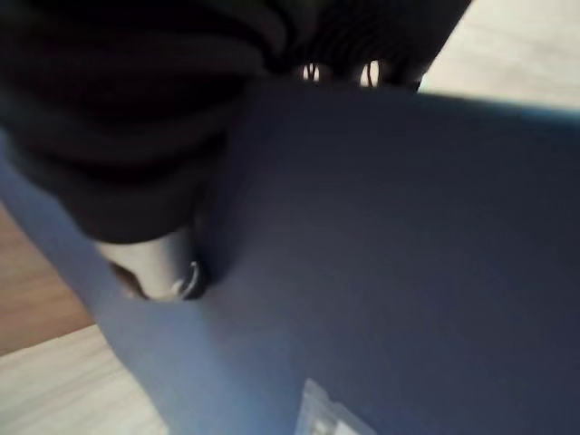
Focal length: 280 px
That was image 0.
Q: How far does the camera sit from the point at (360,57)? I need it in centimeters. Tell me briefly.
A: The point at (360,57) lies at roughly 7.7cm from the camera.
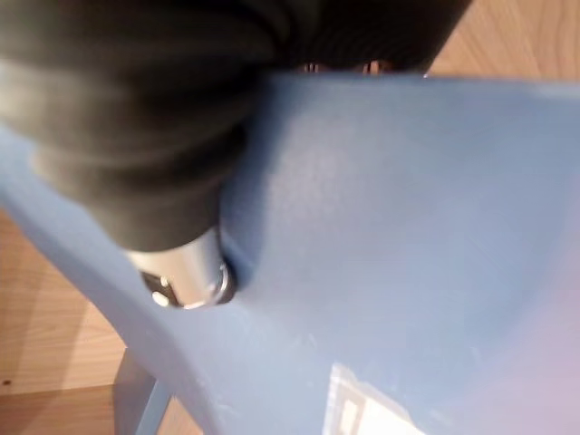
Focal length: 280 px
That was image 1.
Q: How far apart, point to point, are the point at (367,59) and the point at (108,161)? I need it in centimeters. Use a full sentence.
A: The distance separating the point at (367,59) and the point at (108,161) is roughly 6.6cm.
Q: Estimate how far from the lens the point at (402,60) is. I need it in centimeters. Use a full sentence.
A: The estimated depth of the point at (402,60) from the camera is 7.8cm.
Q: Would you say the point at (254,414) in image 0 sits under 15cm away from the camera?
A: Yes
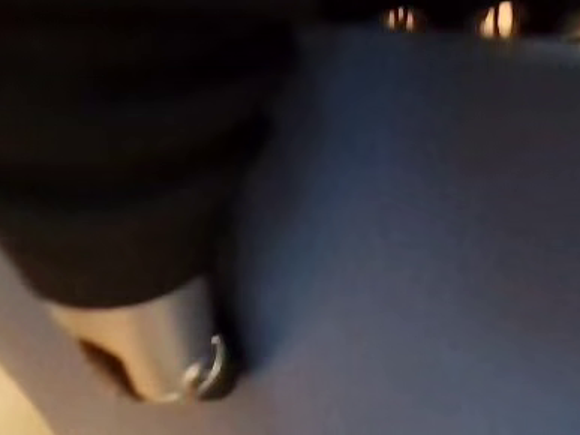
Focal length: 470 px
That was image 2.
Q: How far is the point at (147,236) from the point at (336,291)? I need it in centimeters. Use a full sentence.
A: Measured in 3D, the distance from the point at (147,236) to the point at (336,291) is 2.8cm.
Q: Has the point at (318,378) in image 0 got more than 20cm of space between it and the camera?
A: No
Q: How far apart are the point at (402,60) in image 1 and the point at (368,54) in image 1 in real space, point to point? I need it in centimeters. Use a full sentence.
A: distance from the point at (402,60) in image 1 to the point at (368,54) in image 1 is roughly 1.1cm
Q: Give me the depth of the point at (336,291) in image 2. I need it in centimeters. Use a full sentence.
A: Relative to the camera, the point at (336,291) in image 2 sits at a depth of 7.3cm.
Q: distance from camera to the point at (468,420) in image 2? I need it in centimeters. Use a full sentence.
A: Measured from the camera, the point at (468,420) in image 2 is 6.0cm away.
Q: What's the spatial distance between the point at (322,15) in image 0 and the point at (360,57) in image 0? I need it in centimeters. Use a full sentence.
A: A straight line from the point at (322,15) in image 0 to the point at (360,57) in image 0 would be 1.5cm long.
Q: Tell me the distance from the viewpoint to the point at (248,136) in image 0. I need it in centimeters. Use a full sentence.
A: Measured from the camera, the point at (248,136) in image 0 is 6.5cm away.
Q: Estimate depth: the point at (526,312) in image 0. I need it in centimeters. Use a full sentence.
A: Seen from the camera, the point at (526,312) in image 0 lies at a depth of 4.4cm.
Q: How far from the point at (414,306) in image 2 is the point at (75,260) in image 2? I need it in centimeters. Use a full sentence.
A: From the point at (75,260) in image 2 to the point at (414,306) in image 2 it is 4.8cm.
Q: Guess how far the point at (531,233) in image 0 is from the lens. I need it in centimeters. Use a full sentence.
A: The point at (531,233) in image 0 is at a depth of 4.1cm.
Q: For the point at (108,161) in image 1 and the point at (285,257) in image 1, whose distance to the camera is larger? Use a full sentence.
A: Of the point at (108,161) in image 1 and the point at (285,257) in image 1, the one with the larger depth is the point at (285,257) in image 1.
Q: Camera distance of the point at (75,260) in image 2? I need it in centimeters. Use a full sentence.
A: The point at (75,260) in image 2 lies at roughly 7.1cm from the camera.
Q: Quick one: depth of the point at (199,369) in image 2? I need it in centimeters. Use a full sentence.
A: The point at (199,369) in image 2 lies at roughly 8.8cm from the camera.
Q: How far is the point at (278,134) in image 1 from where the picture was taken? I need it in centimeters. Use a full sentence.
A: Measured from the camera, the point at (278,134) in image 1 is 6.2cm away.
